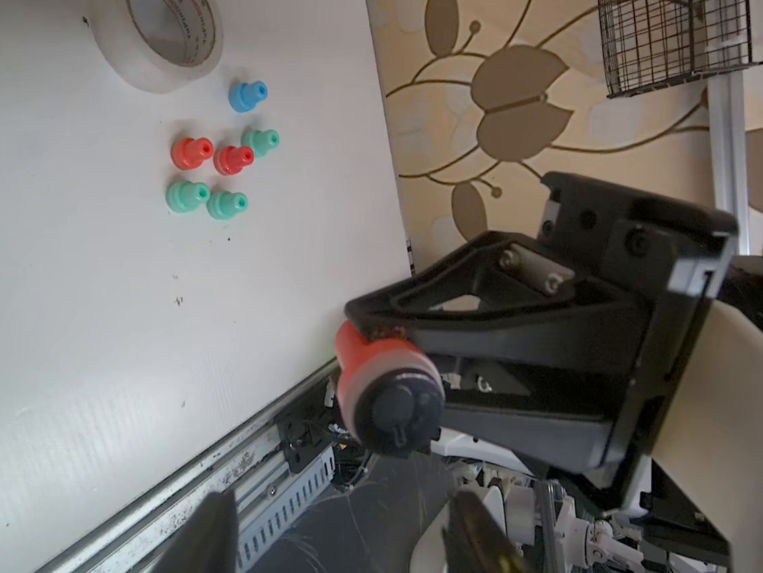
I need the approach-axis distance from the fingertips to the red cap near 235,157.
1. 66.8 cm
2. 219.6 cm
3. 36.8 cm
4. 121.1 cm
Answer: 3
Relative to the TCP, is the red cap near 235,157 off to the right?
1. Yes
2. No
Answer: 2
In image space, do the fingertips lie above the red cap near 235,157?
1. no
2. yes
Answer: 1
